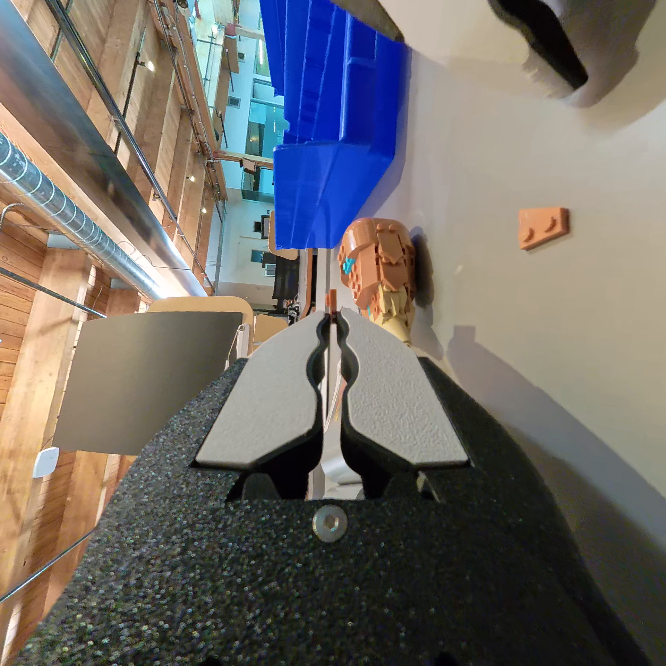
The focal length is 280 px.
(1) What's the distance from my viewpoint to the spot at pixel <148, 11>, in mm? Digits only.
Solution: 4400
(2) Is the spot at pixel <364, 202> in front of the spot at pixel <160, 283>, as seen from the camera?
Solution: Yes.
(3) From this vantage point, how far off is the spot at pixel <329, 281>, in mm? Digits only.
Solution: 525
(4) what is distance of the spot at pixel <561, 264> to the camera
Report lengths in mm. Digits only.
Solution: 92
(5) Has the spot at pixel <292, 410> got more than 50 millimeters of space between it and the camera?
Solution: Yes.
(6) how far away is the spot at pixel <660, 286> from the camera in this shot
Report lengths in mm. Digits only.
Solution: 67
